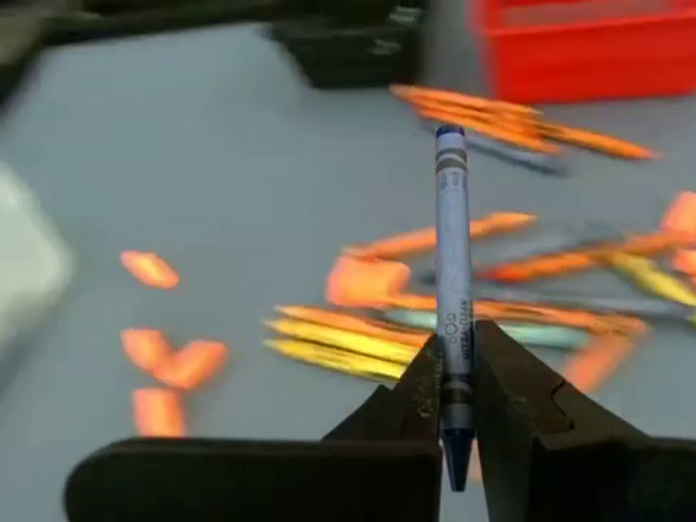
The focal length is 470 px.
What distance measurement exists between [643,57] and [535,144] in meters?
0.077

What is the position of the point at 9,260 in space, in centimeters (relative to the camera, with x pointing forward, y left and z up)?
(24.9, 16.8, 0.0)

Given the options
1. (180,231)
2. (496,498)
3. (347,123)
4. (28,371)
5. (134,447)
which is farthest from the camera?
(347,123)

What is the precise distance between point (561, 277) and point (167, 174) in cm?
25.8

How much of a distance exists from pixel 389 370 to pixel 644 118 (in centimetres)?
21.7

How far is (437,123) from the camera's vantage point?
300mm

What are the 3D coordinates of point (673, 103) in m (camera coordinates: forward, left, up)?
(0.266, -0.198, 0.096)

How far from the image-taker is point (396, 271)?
0.227 m

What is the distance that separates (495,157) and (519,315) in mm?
112

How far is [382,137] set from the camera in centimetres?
30.5

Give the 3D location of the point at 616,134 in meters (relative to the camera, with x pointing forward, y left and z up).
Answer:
(0.261, -0.158, 0.075)

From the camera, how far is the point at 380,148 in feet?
0.979

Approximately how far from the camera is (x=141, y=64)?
441 mm

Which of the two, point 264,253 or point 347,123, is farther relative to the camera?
point 347,123

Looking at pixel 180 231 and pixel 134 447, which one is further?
pixel 180 231

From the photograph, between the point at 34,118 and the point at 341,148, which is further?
the point at 34,118

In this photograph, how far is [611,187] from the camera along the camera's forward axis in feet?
0.780

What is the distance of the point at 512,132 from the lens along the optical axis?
27.2 centimetres

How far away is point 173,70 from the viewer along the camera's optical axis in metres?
0.422

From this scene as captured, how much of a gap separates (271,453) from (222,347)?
0.199m

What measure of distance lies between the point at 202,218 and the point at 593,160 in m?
0.231

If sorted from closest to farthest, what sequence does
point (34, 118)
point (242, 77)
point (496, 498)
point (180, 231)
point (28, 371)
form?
point (496, 498) < point (28, 371) < point (180, 231) < point (242, 77) < point (34, 118)

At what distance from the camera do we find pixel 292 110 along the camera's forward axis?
1.130 feet
